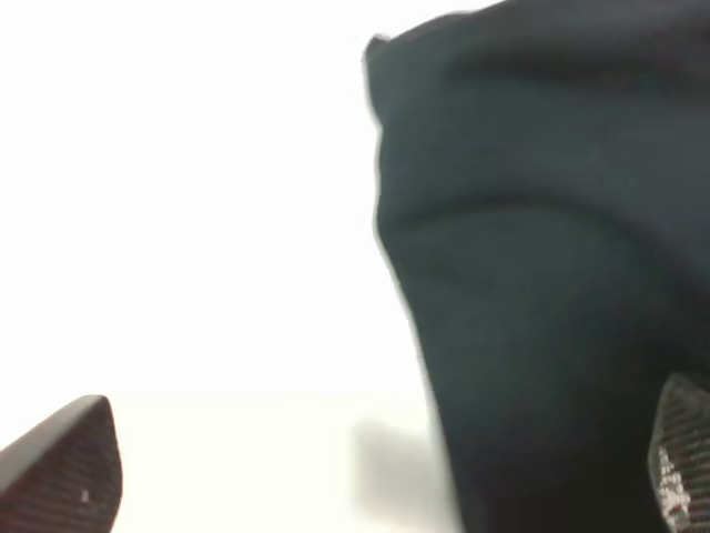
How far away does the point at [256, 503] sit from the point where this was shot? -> 21.5 cm
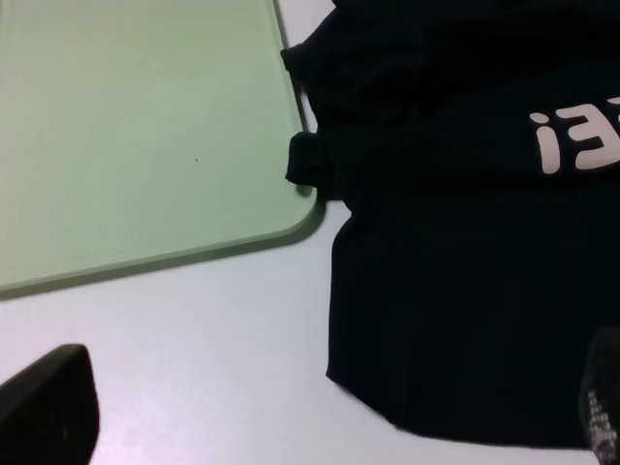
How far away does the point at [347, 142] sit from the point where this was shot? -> 41.5 cm
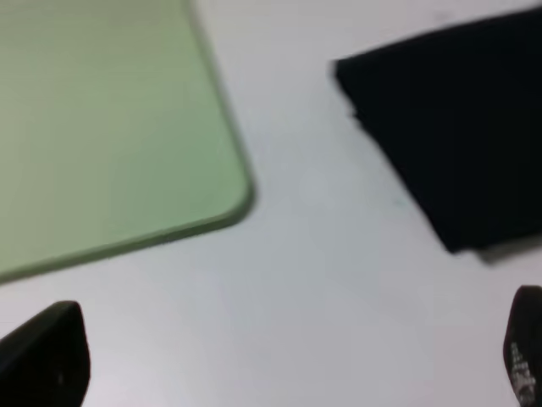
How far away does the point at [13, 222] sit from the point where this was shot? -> 42.6 cm
